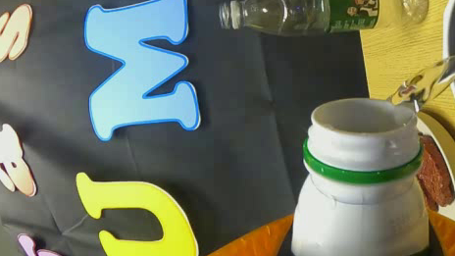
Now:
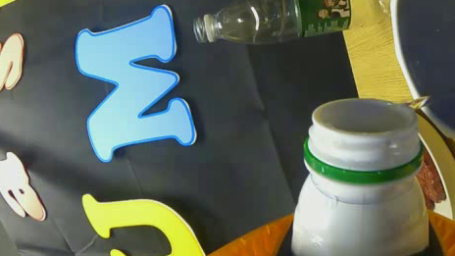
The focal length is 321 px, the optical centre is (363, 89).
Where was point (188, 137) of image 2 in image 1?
[192, 122]
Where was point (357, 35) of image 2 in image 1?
[375, 35]
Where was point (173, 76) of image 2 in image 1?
[182, 59]
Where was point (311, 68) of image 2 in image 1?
[324, 63]
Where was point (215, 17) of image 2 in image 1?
[241, 4]
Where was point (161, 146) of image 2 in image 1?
[163, 129]
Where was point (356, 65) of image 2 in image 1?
[370, 64]
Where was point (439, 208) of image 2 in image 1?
[444, 210]
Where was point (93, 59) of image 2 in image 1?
[102, 35]
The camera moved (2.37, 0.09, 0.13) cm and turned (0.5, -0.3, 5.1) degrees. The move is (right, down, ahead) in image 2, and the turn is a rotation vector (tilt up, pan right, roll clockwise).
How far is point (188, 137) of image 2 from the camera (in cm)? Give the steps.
Match in image 1: (192, 122)
Lens distortion: too large to triangulate
Estimated depth ≈ 61.1 cm
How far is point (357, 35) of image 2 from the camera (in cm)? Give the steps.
Match in image 1: (375, 35)
Lens distortion: too large to triangulate
Estimated depth ≈ 53.9 cm
